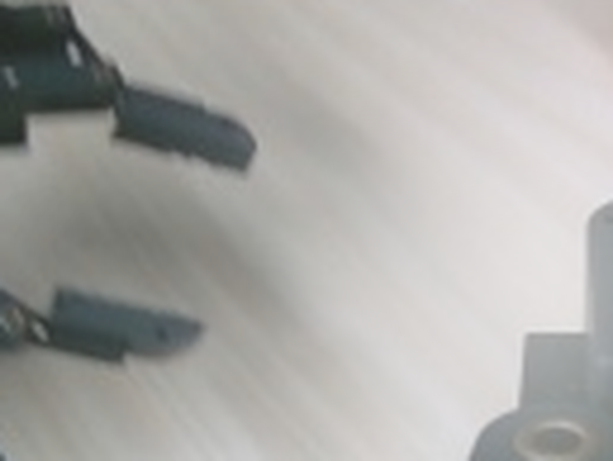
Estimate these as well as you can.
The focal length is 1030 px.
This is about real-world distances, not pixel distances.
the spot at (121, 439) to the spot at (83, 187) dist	109 mm
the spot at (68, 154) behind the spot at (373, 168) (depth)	80 mm
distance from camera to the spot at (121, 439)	381 mm
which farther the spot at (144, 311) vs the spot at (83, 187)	The spot at (83, 187)
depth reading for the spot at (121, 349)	296 mm
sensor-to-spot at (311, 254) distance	372 mm
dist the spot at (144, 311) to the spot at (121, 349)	12 mm
